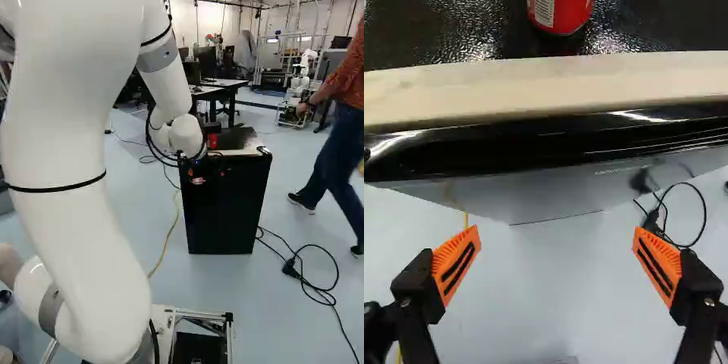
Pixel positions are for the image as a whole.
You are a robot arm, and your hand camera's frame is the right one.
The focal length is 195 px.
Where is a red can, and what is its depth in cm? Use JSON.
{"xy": [560, 4], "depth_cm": 14.9}
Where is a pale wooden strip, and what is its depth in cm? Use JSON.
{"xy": [556, 86], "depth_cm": 16.4}
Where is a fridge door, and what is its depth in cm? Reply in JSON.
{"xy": [572, 145], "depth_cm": 17.1}
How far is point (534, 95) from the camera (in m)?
0.160
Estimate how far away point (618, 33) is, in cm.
18.6
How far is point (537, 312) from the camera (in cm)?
83.3
